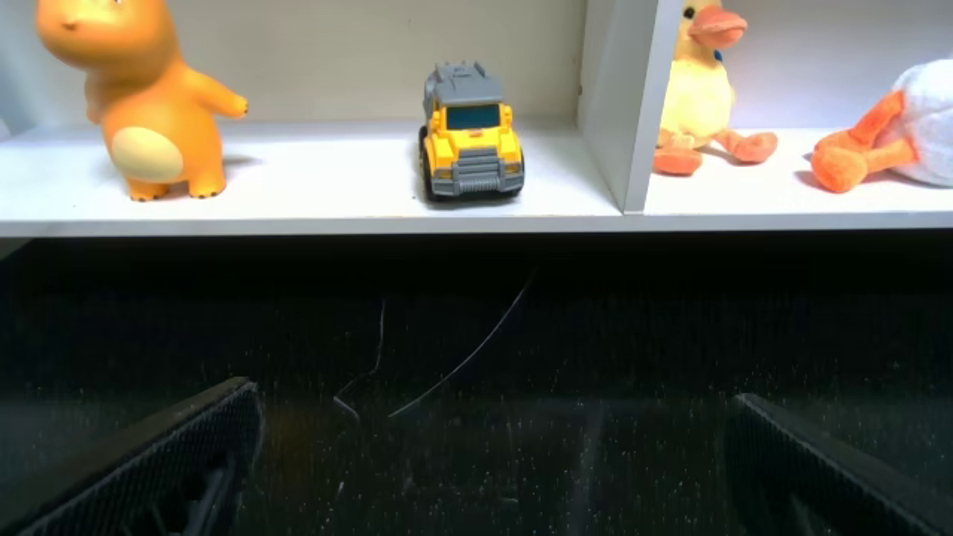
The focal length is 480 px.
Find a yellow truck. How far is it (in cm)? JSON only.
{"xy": [471, 149], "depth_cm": 28.6}
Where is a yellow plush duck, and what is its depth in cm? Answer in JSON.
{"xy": [700, 97], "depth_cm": 32.9}
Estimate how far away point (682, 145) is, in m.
0.34
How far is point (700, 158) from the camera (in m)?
0.33
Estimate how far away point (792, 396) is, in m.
0.29
